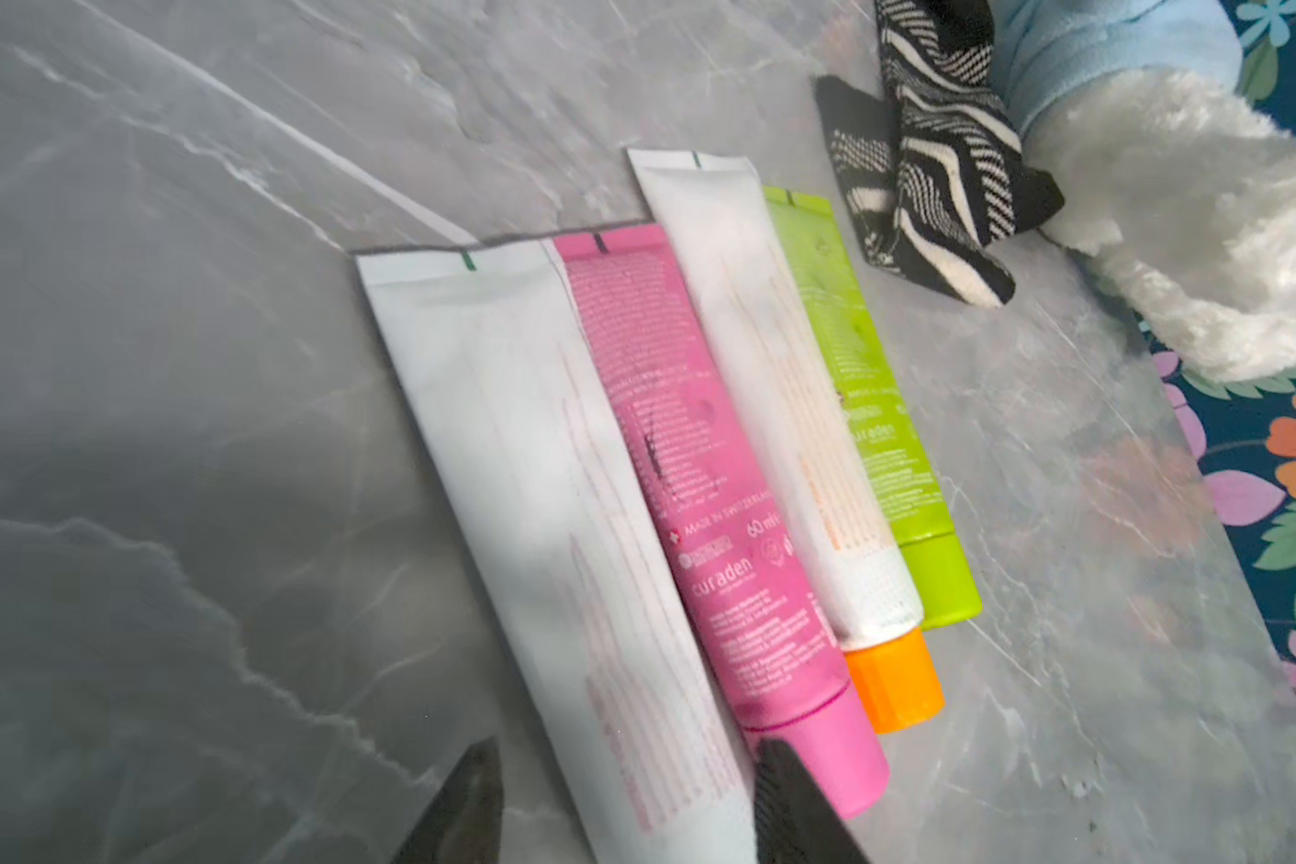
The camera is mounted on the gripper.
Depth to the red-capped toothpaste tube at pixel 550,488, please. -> 13.0 cm
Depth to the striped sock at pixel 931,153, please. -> 27.4 cm
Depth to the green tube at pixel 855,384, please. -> 19.4 cm
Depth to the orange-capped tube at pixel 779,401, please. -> 17.2 cm
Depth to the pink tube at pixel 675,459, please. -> 15.1 cm
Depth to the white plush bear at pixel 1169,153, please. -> 27.9 cm
